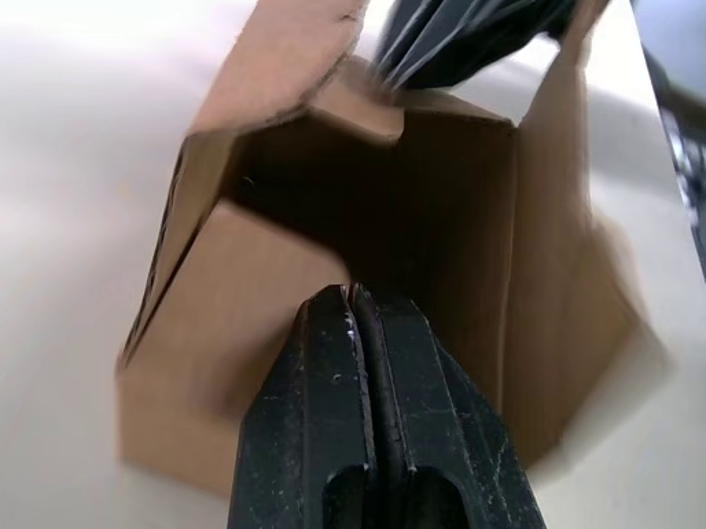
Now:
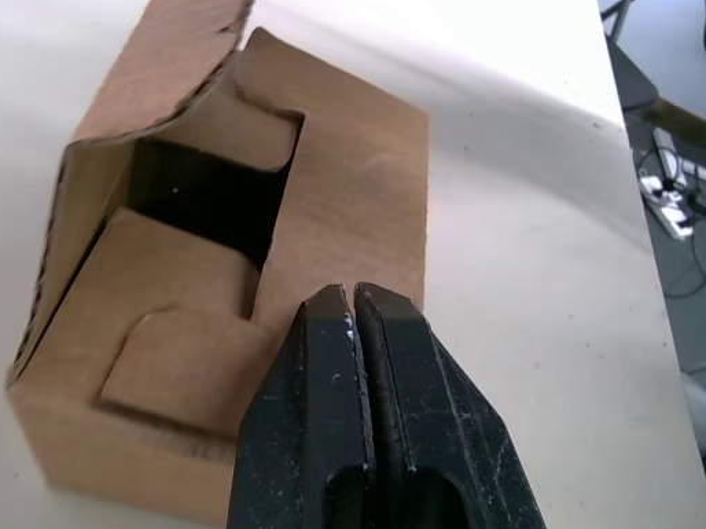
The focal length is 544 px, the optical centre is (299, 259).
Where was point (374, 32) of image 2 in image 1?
hidden
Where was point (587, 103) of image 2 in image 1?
[623, 96]
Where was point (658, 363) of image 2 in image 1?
out of view
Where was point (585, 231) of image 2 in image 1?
[631, 229]
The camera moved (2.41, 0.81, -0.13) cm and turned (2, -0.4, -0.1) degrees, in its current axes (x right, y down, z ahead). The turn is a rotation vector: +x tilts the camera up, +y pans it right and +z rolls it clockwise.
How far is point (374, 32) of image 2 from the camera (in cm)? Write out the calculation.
In image 1: hidden, so can't triangulate
Estimated depth: about 31.3 cm
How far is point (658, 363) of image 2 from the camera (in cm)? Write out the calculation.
In image 1: out of view, so can't triangulate
Estimated depth: about 22.2 cm
